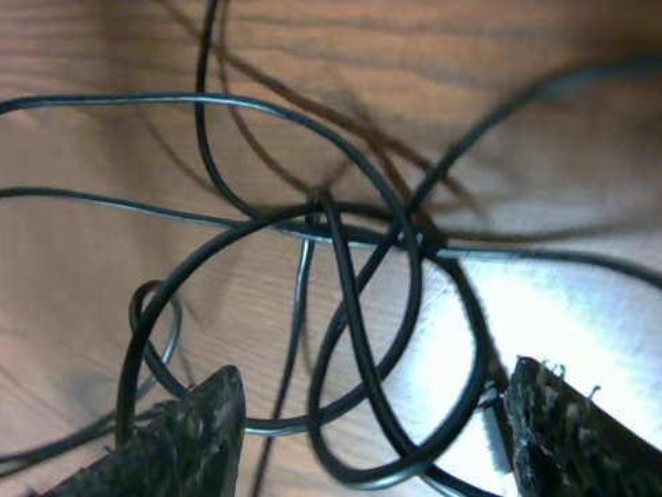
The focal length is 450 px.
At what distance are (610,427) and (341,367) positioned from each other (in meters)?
0.163

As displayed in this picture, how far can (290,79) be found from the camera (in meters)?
0.202

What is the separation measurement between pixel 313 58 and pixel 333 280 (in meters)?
0.100

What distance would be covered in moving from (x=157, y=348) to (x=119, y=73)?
172 millimetres

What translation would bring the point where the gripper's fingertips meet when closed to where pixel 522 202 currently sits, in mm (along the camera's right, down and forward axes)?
(62, -51, 63)

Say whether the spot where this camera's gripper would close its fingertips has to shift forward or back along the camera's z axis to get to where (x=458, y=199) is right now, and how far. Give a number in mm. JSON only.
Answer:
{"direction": "forward", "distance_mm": 76}

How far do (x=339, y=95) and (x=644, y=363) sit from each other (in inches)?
6.08

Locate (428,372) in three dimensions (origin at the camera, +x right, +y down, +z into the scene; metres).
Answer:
(0.043, 0.054, 0.195)

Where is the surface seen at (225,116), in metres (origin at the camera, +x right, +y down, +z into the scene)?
(-0.052, -0.066, 0.229)

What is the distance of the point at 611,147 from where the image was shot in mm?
138

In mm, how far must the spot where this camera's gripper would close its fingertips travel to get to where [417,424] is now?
123

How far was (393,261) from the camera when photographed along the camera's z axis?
0.633ft

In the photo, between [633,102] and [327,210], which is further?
[327,210]

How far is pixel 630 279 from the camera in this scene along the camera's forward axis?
0.143m

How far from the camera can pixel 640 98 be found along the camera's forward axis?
13.1 centimetres

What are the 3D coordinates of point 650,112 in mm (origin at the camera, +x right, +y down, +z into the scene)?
(99, -42, 130)

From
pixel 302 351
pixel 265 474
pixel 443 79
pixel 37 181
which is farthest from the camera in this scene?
pixel 37 181

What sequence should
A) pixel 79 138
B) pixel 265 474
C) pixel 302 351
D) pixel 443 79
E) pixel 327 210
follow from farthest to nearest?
1. pixel 79 138
2. pixel 265 474
3. pixel 302 351
4. pixel 327 210
5. pixel 443 79

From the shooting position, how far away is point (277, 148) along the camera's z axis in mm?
215

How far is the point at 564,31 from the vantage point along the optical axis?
0.139 metres

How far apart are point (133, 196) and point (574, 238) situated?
0.816 feet

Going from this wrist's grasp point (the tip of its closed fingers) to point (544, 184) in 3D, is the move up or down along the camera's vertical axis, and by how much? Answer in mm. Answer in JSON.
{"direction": "up", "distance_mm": 57}

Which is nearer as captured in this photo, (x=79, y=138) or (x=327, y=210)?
(x=327, y=210)

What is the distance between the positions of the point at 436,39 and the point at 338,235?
0.284 feet

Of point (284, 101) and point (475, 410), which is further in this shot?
point (284, 101)

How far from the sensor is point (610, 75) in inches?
5.27

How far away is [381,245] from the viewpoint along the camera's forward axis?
0.192 meters
